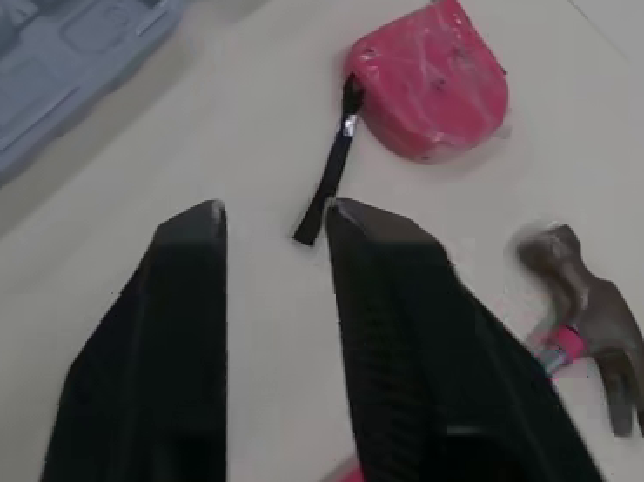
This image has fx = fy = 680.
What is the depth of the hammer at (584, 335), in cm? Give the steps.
Actual span: about 7.5 cm
Opposite edges: (534, 235), (631, 430)
Span in the image = sqrt((631 - 534)^2 + (430 - 235)^2) = 218 px
Distance = focal length * actual span / span in the image = 680 * 7.5 / 218 = 23.4 cm
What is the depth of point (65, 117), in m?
0.219
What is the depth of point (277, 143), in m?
0.249
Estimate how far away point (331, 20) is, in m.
0.276
